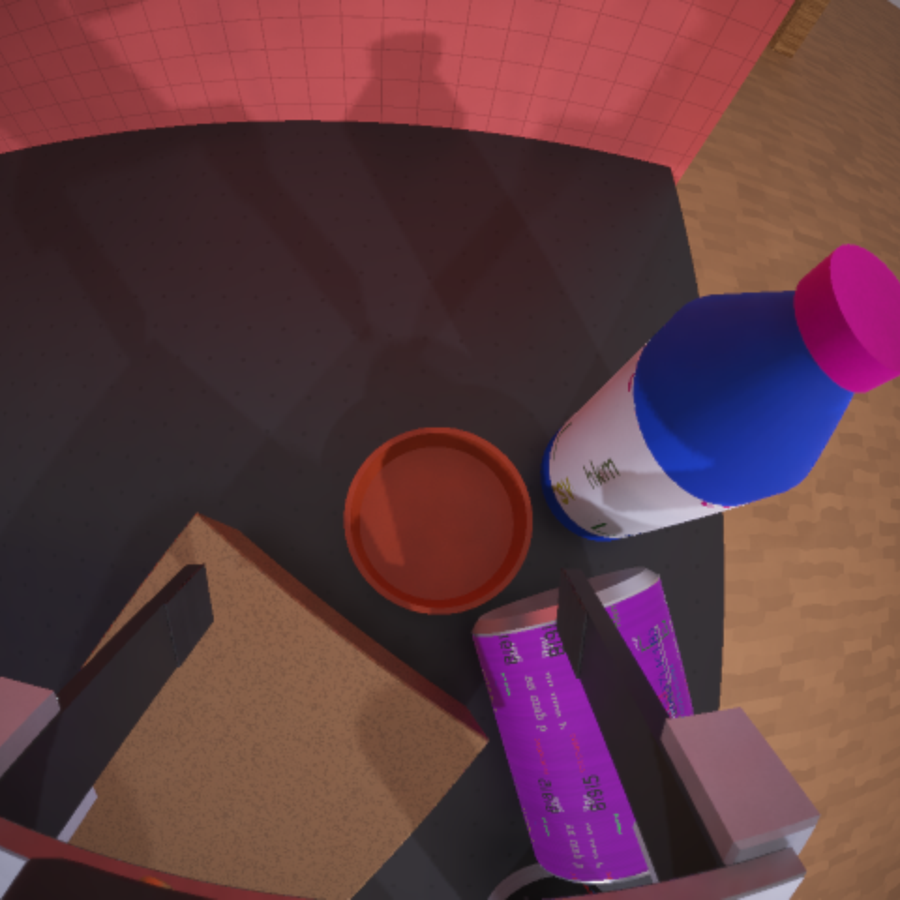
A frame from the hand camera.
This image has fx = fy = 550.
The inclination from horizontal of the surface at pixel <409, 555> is 0 degrees.
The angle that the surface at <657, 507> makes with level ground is 90 degrees.
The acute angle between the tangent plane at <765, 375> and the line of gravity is 27 degrees.
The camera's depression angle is 74 degrees.
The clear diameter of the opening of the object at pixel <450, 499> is 74 mm.
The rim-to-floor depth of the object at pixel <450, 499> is 11 mm.
